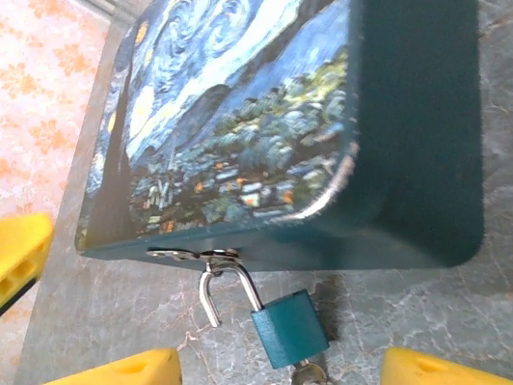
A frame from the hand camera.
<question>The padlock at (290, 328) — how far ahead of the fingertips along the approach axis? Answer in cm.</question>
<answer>4.5 cm</answer>
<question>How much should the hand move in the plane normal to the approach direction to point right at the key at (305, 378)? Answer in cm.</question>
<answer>1.0 cm right, then 5.4 cm down</answer>
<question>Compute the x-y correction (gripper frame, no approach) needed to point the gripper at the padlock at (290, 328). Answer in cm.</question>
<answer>0.4 cm right, then 2.8 cm down</answer>
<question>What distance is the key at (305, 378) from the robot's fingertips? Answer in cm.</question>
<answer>7.0 cm</answer>
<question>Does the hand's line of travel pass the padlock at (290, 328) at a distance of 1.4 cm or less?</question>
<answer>Nope</answer>
